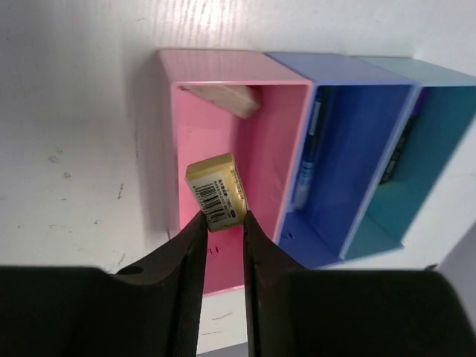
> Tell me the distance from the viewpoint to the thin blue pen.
It's roughly 27.4cm from the lens.
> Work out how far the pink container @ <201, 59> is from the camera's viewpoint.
17.0cm.
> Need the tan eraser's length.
Best guess, 3.5cm.
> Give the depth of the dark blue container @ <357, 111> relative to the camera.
About 22.9cm from the camera.
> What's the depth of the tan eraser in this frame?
The tan eraser sits about 13.1cm away.
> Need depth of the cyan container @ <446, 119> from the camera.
I'd say 24.6cm.
